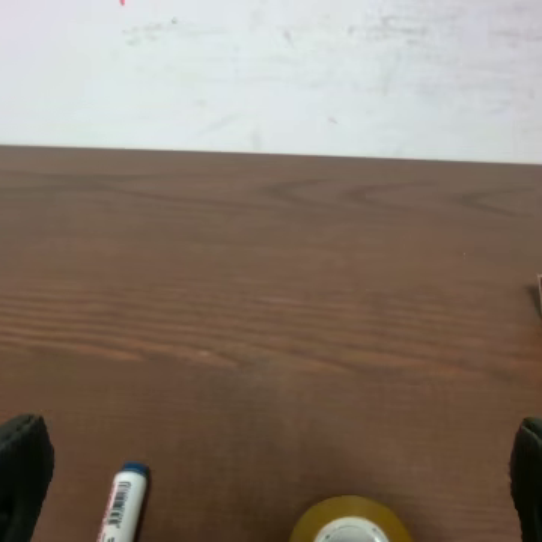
Suppose a hand passes sideways just in front of the lens, blocking the tape roll near (348, 518) earlier than the marker near (121, 502). From which side, left or right, did it enter?
right
If the image were flipped so that left becomes right, which side of the blue cap near (130, 467) would the tape roll near (348, 518) be on, right or left?
left
Would the blue cap near (130, 467) survive a crop that discards everything to the right of the gripper?
yes
